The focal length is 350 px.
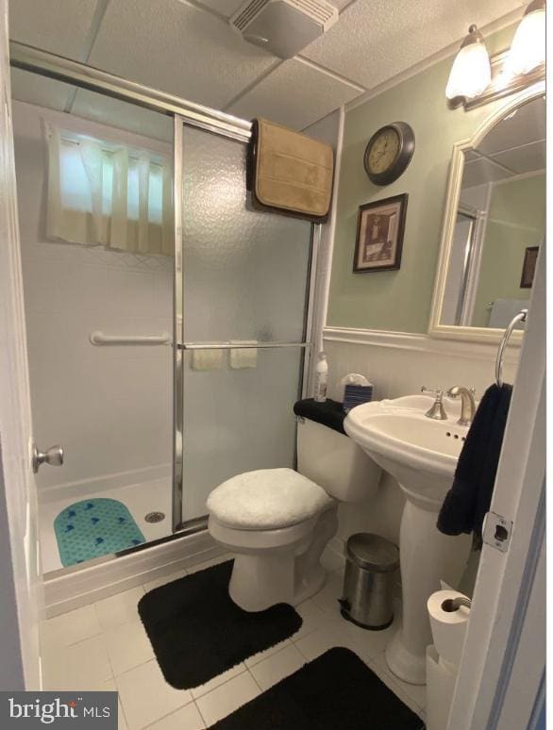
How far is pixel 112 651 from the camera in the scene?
1230 millimetres

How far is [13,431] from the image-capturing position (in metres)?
0.43

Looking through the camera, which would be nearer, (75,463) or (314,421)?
(314,421)

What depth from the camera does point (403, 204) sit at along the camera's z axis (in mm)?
1408

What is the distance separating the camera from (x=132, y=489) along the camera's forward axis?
224 centimetres

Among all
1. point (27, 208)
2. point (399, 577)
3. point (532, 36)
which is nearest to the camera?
point (532, 36)

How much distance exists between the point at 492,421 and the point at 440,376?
0.51 m

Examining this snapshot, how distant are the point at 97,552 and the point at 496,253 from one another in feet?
6.77

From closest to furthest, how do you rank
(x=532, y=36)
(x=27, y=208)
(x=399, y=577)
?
(x=532, y=36) → (x=399, y=577) → (x=27, y=208)

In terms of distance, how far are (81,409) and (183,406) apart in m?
0.92

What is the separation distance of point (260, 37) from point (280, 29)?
73mm

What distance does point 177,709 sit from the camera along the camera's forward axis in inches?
41.9

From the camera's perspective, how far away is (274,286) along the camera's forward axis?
179 cm

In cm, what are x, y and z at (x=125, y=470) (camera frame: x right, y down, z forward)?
(-98, 68, 227)

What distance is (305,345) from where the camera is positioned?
6.20 ft

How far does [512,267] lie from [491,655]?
105 cm

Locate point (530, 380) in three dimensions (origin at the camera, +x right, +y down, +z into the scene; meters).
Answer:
(0.34, 0.02, 0.47)

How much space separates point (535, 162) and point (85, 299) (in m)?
2.14

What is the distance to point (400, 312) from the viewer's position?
4.81 ft

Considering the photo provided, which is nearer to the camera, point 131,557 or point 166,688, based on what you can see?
point 166,688

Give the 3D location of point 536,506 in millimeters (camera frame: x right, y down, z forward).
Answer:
(345, 187, 463)

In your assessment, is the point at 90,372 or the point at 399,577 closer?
the point at 399,577

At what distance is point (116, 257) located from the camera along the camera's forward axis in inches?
81.7
